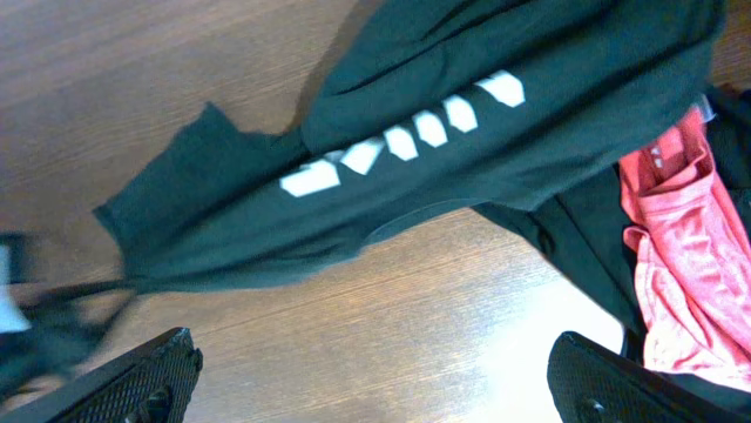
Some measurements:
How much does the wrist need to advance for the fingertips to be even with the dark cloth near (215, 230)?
The dark cloth near (215, 230): 11.0 inches.
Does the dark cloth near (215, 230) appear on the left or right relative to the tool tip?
I'd say left.
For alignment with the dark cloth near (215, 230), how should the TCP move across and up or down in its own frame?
Shift 6.5 inches to the left and 4.4 inches down.
